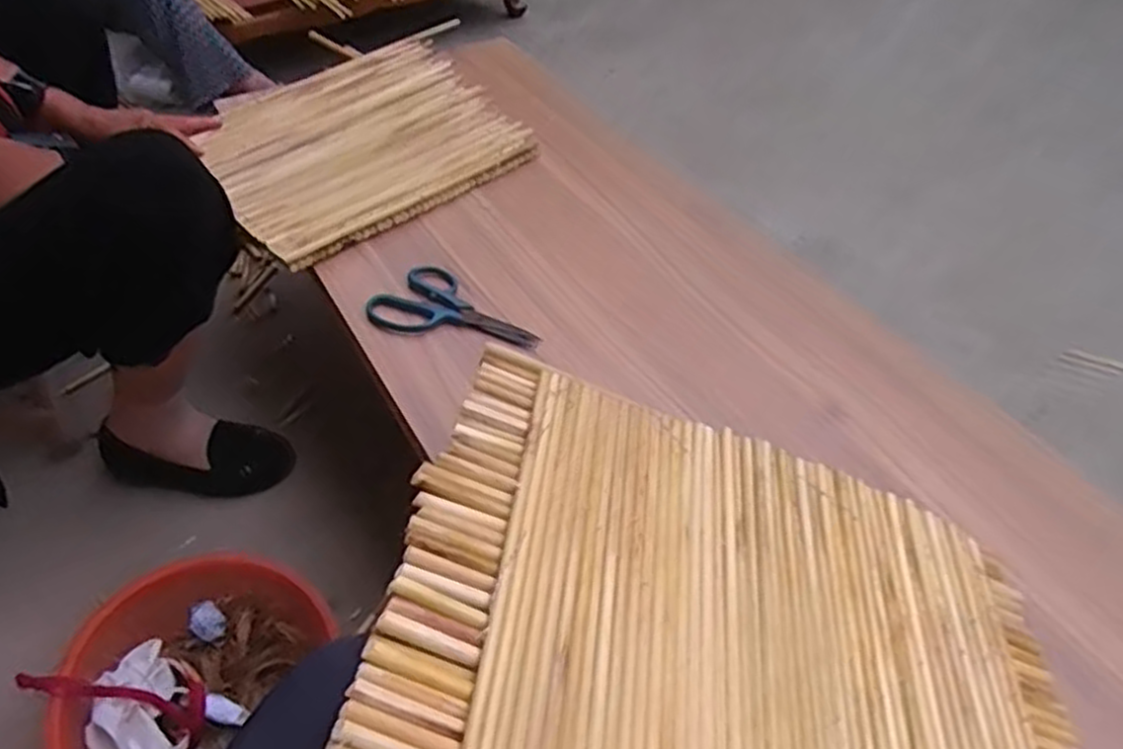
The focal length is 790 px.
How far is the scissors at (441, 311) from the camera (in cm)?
84.5
